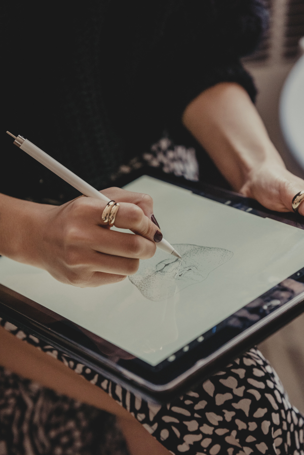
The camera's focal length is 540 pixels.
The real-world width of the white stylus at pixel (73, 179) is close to 0.008 m.
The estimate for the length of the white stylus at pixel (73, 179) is 0.158 m.
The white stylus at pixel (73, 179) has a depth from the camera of 0.399 m.
